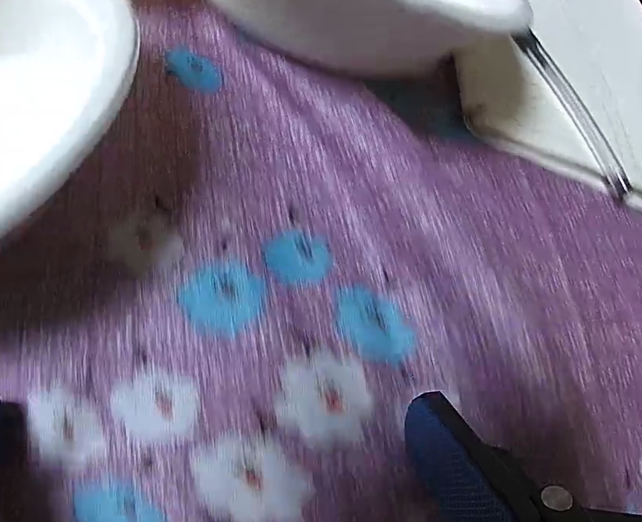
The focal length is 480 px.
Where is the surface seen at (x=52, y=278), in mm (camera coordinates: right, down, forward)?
(-80, 6, 128)

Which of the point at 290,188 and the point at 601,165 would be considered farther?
the point at 601,165

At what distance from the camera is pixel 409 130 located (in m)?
0.188

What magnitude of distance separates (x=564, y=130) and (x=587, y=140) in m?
0.016

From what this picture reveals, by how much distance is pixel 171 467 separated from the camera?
0.371 feet

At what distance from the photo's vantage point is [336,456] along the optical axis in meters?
0.125

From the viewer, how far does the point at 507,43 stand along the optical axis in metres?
0.232

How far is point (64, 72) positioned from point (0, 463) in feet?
0.425

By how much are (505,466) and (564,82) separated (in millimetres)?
221

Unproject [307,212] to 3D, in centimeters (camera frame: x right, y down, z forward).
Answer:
(-0.4, -1.6, 15.9)

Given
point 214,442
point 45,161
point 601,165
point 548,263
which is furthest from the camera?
point 601,165

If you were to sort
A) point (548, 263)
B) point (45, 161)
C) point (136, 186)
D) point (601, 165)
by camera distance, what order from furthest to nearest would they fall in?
1. point (601, 165)
2. point (548, 263)
3. point (136, 186)
4. point (45, 161)

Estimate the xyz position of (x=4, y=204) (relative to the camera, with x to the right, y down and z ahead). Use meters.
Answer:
(-0.072, -0.013, 0.092)

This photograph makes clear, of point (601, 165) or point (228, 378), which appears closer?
point (228, 378)

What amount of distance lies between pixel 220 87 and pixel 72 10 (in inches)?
2.57

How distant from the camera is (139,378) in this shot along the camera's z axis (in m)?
0.122

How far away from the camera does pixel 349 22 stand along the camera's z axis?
14.5 centimetres

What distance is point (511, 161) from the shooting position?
19.6cm

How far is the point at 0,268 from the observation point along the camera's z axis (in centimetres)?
12.6

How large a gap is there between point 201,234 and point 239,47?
0.095 meters

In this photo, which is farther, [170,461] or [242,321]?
[242,321]

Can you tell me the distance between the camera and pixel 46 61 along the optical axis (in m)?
0.141

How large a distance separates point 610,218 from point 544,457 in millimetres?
120
